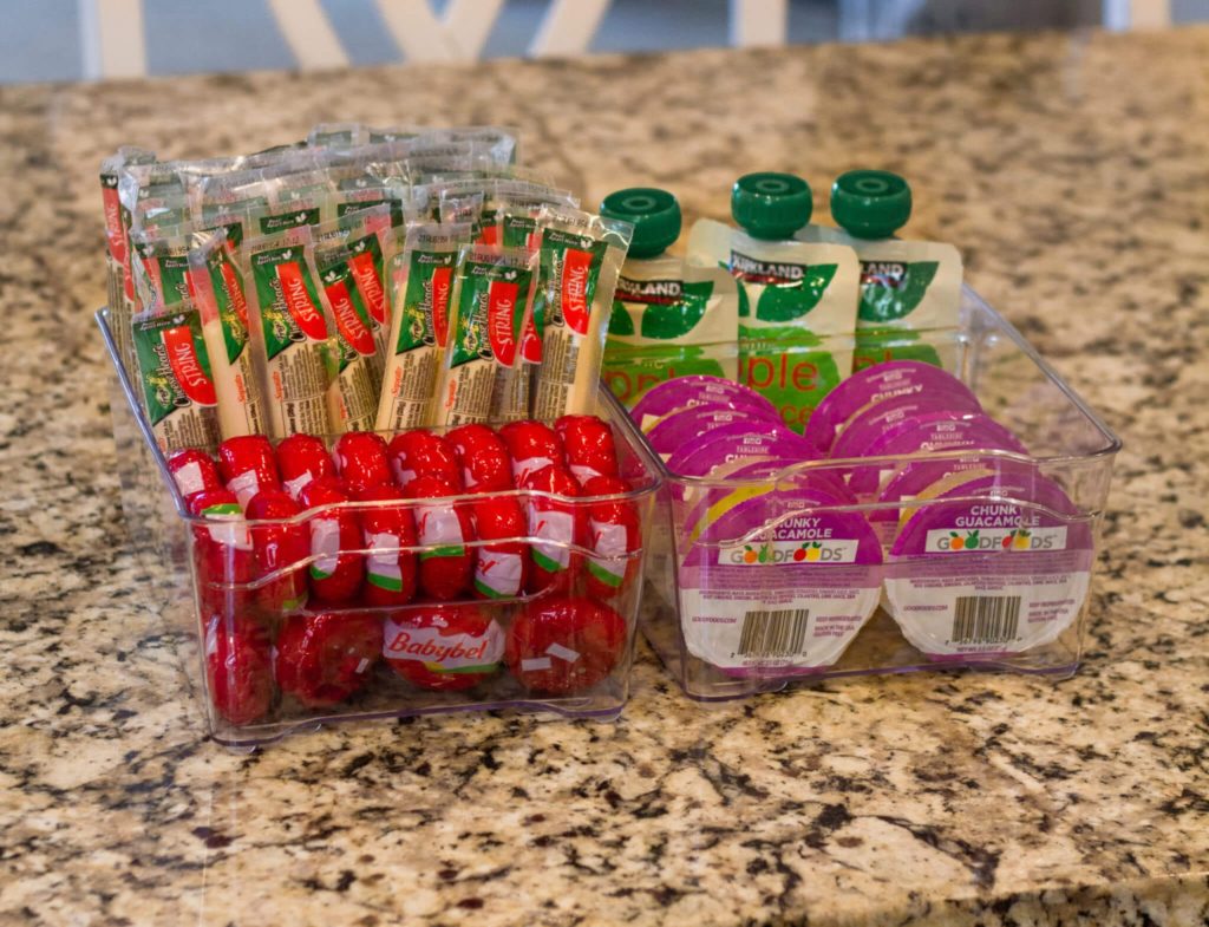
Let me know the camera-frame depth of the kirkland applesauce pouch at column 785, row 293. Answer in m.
1.06 meters
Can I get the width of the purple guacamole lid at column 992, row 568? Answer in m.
0.08 meters
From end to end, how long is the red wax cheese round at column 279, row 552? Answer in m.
0.04 meters
